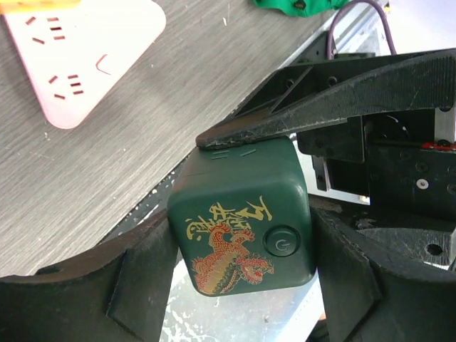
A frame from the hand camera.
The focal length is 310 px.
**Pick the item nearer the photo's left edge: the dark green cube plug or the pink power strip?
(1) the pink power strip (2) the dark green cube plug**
1

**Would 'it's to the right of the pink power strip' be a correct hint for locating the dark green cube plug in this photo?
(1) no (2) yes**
2

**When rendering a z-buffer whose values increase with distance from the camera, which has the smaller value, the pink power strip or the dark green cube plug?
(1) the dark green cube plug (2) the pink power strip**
1

